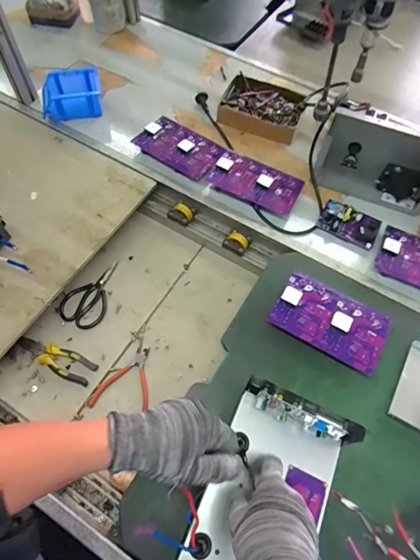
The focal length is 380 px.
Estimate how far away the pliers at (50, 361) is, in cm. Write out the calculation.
Edges: (17, 341), (88, 383)
True size parallel to the image plane ≈ 16.2 cm
Size in the image = √((88 - 17)² + (383 - 341)²) = 82 px
Distance from the camera = focal length × true size / size in the image = 380 × 16.2 / 82 = 75.1 cm
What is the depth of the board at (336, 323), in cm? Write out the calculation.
Edges: (280, 294), (382, 348)
True size parallel to the image plane ≈ 21.3 cm
Size in the image = √((382 - 280)² + (348 - 294)²) = 115 px
Distance from the camera = focal length × true size / size in the image = 380 × 21.3 / 115 = 70.4 cm
